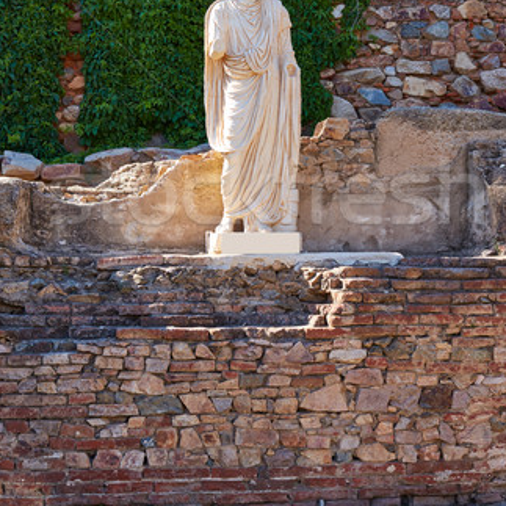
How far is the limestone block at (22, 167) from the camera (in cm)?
936.7
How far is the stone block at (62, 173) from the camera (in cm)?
943.8
